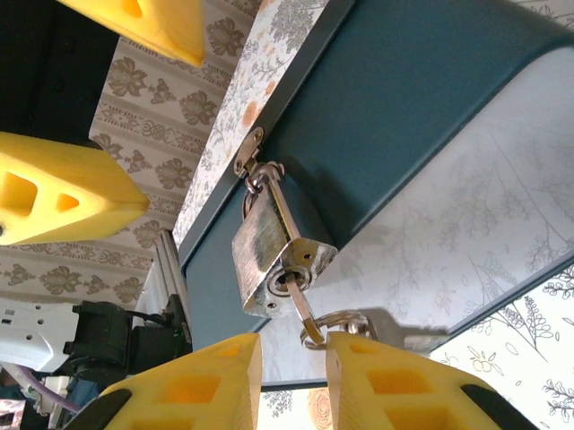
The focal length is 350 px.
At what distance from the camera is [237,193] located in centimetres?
14.5

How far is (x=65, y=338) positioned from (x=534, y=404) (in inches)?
16.96

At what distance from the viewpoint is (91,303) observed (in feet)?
1.40

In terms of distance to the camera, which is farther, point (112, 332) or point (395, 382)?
point (112, 332)

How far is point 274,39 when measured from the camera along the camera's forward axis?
49.6 centimetres

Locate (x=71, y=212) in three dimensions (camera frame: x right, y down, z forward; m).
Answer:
(-0.059, -0.001, 0.094)

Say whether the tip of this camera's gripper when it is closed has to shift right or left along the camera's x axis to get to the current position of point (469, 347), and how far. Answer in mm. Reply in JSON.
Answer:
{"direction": "right", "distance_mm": 91}

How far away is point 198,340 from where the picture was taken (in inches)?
5.89

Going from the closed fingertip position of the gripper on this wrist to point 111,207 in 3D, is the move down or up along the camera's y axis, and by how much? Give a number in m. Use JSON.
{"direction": "up", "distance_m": 0.038}

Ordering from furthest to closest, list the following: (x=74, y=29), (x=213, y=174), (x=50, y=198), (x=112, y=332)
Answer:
1. (x=213, y=174)
2. (x=112, y=332)
3. (x=74, y=29)
4. (x=50, y=198)

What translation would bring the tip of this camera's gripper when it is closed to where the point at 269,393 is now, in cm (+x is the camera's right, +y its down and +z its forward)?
(-1.9, 12.2, 21.3)

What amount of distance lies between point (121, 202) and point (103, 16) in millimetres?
47

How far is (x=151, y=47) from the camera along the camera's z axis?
0.09 meters

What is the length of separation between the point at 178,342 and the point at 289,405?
9.87 inches

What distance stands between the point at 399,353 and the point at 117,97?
0.68 meters

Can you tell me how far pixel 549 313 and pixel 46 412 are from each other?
59.49 inches

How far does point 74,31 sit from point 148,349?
41.7 cm

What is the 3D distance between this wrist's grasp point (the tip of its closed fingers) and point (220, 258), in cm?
6.6

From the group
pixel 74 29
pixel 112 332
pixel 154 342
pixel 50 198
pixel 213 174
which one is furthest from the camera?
pixel 213 174

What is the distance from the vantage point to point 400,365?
0.07 m

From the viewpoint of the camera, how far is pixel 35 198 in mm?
100

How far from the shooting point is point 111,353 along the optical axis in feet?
1.34

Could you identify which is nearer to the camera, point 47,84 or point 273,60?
point 47,84

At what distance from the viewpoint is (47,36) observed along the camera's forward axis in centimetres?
12.9

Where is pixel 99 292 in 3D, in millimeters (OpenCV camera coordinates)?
(-408, 167, 744)

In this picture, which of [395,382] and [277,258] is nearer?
[395,382]

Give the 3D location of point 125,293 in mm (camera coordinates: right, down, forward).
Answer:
(-364, 174, 769)
